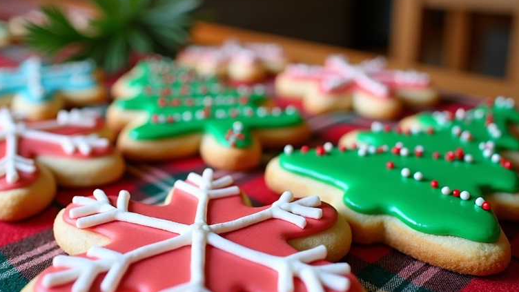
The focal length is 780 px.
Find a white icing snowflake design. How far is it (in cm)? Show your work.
Location: (198, 237)
Endpoints: (54, 258), (346, 264)
Apparent size = sqrt((346 - 54)^2 + (264 - 258)^2) = 292 px
Actual size ≈ 8.2 cm
Depth = focal length * actual size / apparent size = 780 * 8.2 / 292 = 21.9 cm
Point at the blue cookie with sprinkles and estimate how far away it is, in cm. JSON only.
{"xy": [35, 88], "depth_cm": 35.3}
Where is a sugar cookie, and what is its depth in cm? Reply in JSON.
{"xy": [413, 193], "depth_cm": 25.4}
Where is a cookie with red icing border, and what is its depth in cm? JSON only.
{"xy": [6, 163], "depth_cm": 27.0}
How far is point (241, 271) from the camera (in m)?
0.219
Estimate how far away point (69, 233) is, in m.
0.238
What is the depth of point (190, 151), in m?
0.307
